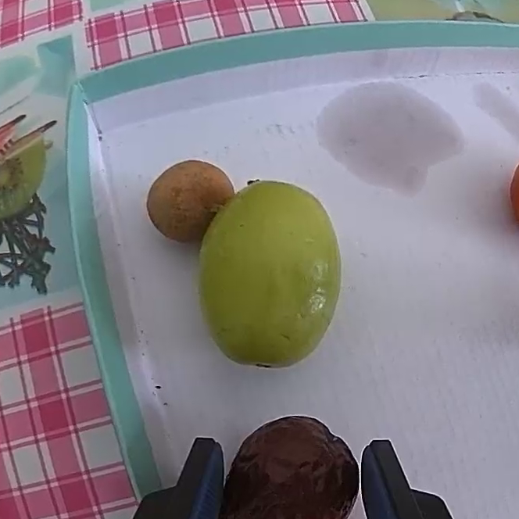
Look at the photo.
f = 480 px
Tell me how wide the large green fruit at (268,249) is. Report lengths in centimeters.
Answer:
3.6
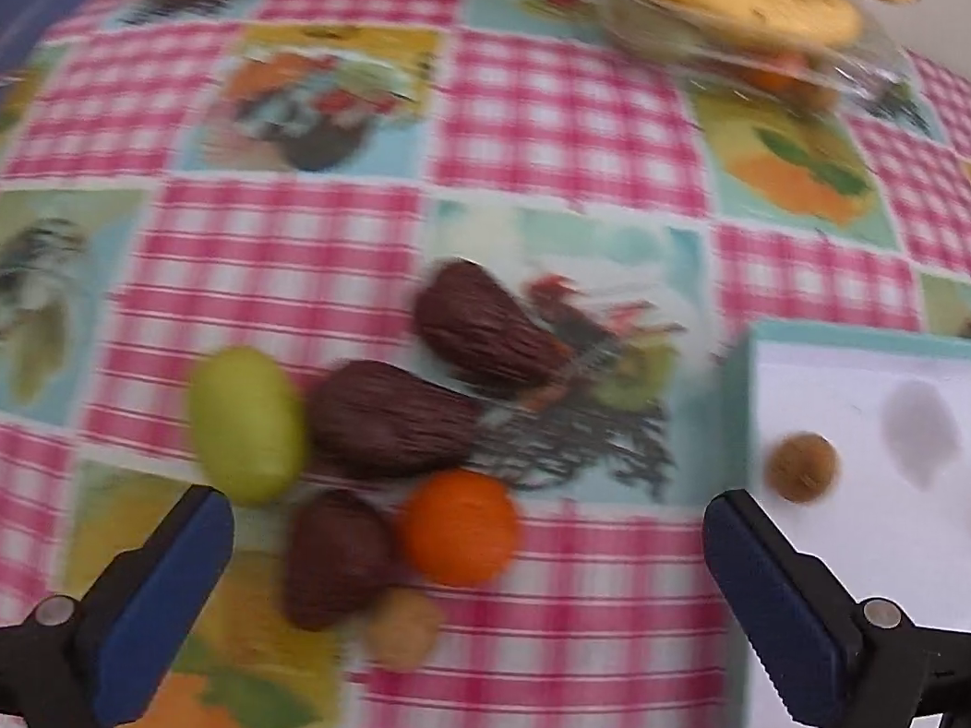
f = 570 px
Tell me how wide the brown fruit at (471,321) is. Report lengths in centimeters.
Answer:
2.9
